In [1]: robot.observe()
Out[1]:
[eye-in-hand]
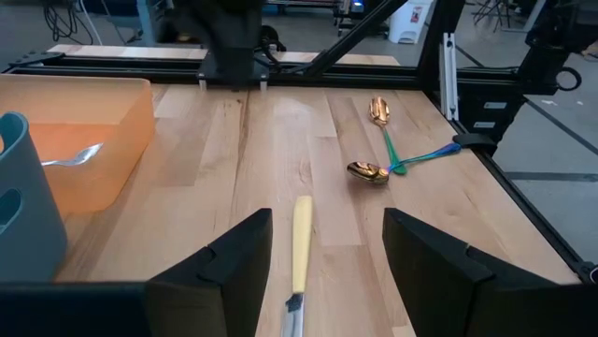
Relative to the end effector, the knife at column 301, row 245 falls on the left.
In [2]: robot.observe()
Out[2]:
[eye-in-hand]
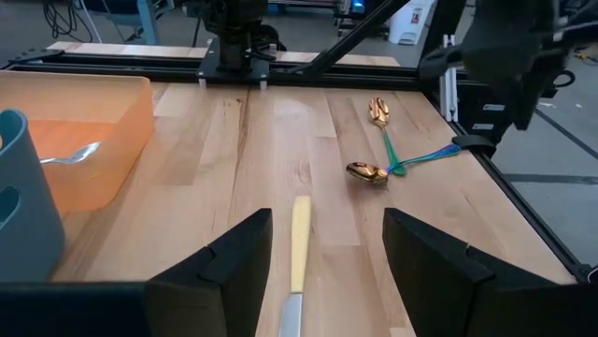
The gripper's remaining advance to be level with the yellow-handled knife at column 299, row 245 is 150 mm.
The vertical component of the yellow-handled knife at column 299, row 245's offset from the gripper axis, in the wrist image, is 109 mm down.
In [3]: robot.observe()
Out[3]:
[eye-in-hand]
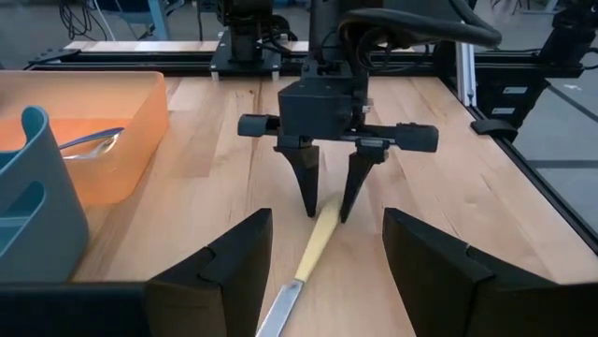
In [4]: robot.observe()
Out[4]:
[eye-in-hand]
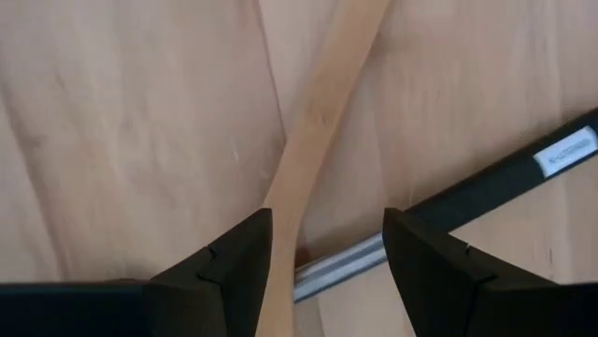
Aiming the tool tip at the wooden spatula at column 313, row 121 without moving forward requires 4 mm left and 28 mm up.
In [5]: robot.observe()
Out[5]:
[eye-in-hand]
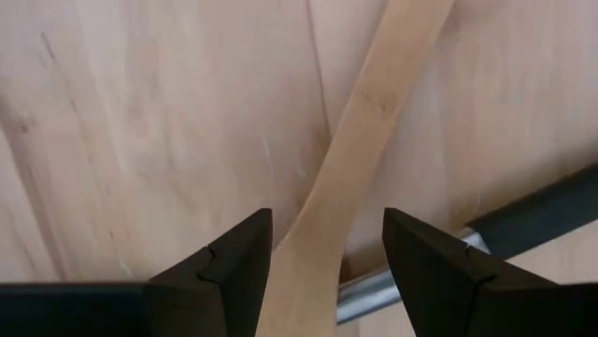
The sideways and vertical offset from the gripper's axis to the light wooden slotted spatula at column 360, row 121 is 13 mm right and 33 mm up.
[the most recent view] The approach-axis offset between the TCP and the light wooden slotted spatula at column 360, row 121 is 23 mm.
